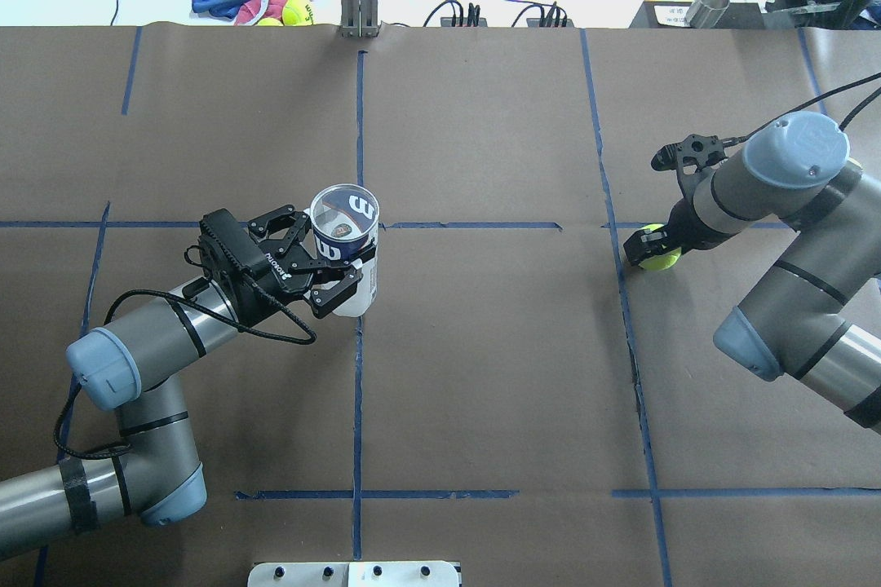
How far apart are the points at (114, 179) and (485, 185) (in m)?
0.601
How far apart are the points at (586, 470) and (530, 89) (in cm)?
63.2
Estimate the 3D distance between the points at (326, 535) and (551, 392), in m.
0.364
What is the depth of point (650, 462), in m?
0.774
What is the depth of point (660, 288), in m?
0.860
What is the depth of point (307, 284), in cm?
61.9
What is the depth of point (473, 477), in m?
0.764
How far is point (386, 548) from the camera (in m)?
0.733
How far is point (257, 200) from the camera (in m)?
0.910
